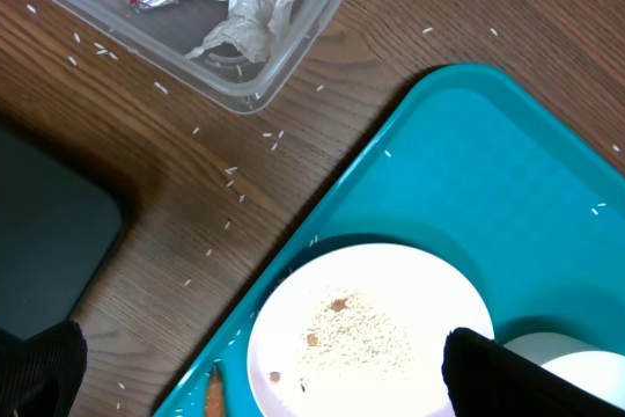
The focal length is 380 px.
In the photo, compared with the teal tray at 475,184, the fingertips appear lower.
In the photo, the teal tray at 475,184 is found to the right of the gripper.
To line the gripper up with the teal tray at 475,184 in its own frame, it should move 6.1 inches right and 1.3 inches down.
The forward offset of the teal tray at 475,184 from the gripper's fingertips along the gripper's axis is 7.3 inches.
